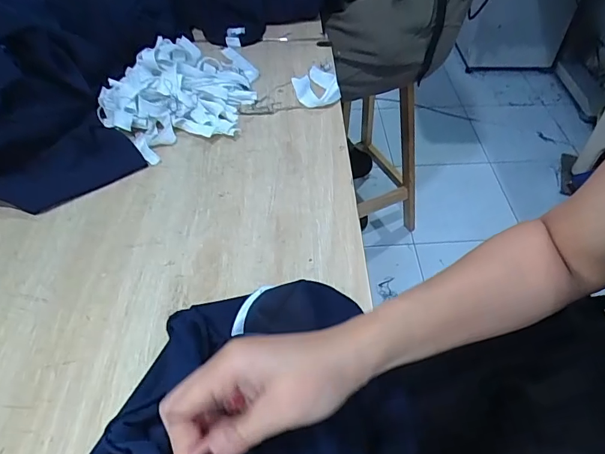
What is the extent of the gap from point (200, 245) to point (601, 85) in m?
2.081

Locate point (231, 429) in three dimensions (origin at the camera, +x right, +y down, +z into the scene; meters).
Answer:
(-0.040, 0.115, 0.253)

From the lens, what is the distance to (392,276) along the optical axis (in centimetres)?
136.7

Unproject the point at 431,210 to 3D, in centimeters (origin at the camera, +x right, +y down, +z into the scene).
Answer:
(46.6, -5.9, 154.5)

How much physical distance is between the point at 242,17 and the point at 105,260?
45.9cm

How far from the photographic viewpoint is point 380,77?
0.914 m

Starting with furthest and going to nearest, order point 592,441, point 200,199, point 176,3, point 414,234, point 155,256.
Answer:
point 414,234
point 176,3
point 200,199
point 155,256
point 592,441

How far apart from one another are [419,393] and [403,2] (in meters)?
0.737

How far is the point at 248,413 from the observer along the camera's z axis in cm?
25.5

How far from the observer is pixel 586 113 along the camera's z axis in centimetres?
184.7

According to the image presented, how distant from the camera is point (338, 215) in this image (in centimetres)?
51.7

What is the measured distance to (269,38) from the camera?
767 millimetres

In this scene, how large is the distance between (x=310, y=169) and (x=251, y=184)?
7.7cm

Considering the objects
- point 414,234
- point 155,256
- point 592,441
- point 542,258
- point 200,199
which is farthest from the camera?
point 414,234

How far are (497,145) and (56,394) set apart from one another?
1802 mm

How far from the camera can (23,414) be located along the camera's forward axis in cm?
37.9

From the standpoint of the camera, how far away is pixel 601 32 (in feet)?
5.979

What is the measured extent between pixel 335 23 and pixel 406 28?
13.8cm

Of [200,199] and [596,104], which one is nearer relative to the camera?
[200,199]

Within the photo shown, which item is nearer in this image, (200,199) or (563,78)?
(200,199)

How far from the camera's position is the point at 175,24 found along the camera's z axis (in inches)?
28.91

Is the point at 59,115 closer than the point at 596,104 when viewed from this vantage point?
Yes

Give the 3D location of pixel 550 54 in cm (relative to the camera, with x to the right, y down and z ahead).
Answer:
(116.0, -80.6, 195.2)
